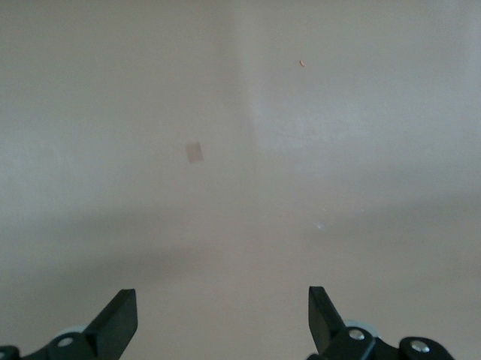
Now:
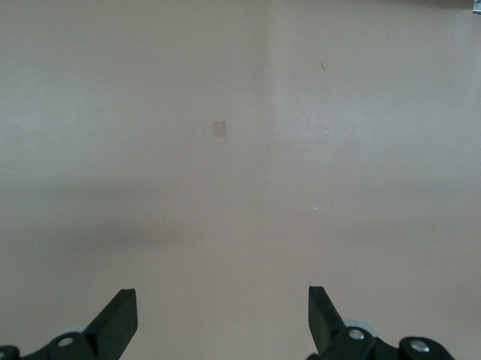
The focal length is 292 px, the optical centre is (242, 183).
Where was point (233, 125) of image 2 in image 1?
[209, 146]
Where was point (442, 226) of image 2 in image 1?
[466, 223]
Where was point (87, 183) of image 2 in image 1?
[48, 239]
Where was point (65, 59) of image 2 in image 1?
[0, 99]
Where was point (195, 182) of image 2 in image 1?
[174, 218]
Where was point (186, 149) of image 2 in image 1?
[159, 181]
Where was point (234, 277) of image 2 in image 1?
[237, 321]
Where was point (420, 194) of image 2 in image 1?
[435, 191]
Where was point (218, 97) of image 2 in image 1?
[187, 117]
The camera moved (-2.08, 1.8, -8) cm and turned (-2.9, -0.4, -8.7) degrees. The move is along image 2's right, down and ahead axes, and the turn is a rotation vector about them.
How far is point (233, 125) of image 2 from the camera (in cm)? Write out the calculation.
In image 1: (209, 146)
Lens distortion: small
With the camera's turn undone = (209, 146) rotated by (2.9, 0.4, 8.7) degrees = (218, 126)
Shift in x = 218 - 233 = -15 px
Pixels from centre = 218 - 242 = -24 px
Depth = (focal length · move right - pixels from centre · move ahead) / shift = (292 · (-2.08) - (-24) · (-8)) / (-15) = (-607.36 - 192) / (-15) = -799.36 / (-15) = 53.3 cm
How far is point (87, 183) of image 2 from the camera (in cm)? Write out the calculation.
In image 1: (48, 239)
Lens distortion: small
With the camera's turn undone = (48, 239) rotated by (2.9, 0.4, 8.7) degrees = (47, 194)
Shift in x = 47 - 87 = -40 px
Pixels from centre = 47 - 242 = -195 px
Depth = (focal length · move right - pixels from centre · move ahead) / shift = (292 · (-2.08) - (-195) · (-8)) / (-40) = (-607.36 - 1560) / (-40) = -2167.36 / (-40) = 54.2 cm
